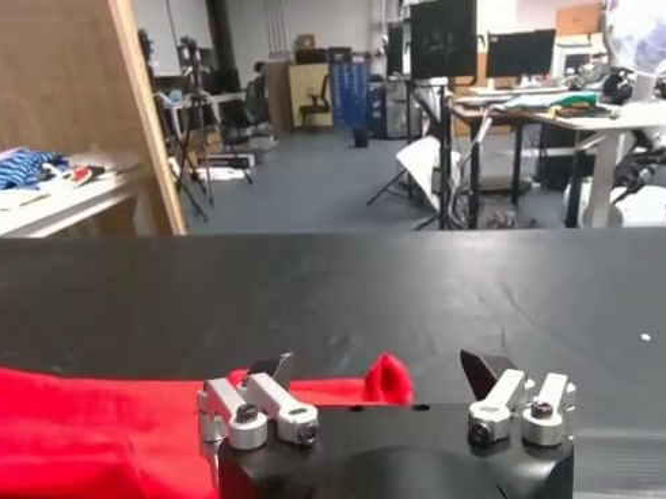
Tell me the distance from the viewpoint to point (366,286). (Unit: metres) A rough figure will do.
Roughly 0.45 metres.

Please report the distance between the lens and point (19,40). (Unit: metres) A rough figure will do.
Roughly 1.32 metres from the viewpoint.

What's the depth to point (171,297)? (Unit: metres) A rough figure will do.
It's 0.47 metres away.

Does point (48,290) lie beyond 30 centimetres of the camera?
Yes.

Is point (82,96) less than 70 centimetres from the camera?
No.

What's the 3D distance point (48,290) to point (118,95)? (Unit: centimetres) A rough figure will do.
Around 108 centimetres.

